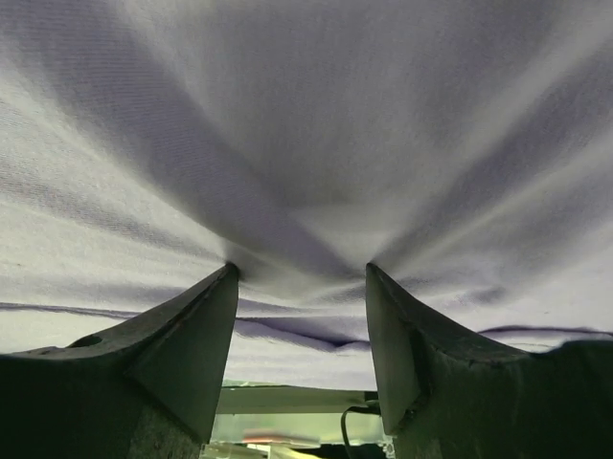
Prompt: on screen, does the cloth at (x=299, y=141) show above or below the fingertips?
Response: Above.

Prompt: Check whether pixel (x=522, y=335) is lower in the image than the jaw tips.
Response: Yes.

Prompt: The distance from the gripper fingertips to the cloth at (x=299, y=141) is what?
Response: 71mm.

